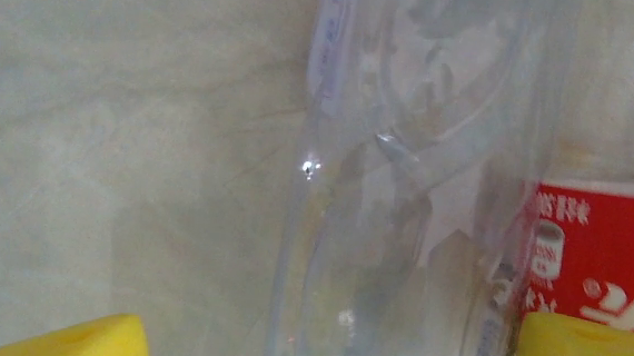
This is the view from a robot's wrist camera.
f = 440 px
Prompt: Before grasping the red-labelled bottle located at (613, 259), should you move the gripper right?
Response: Yes.

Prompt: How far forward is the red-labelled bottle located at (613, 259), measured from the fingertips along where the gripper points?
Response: I'd say 0.2 inches.

